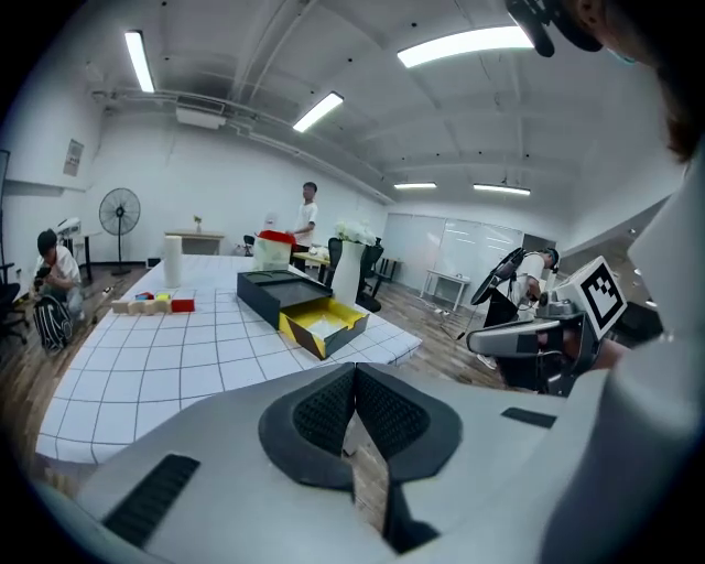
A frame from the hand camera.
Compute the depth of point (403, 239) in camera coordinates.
Approximately 5.39 meters
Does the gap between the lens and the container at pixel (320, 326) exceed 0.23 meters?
Yes
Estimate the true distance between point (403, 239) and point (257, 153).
Approximately 4.82 meters
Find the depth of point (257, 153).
Approximately 2.84 meters
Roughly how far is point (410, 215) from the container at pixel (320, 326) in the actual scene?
Approximately 5.79 meters
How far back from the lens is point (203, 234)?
Approximately 2.22 meters
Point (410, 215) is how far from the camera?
Approximately 5.29 meters
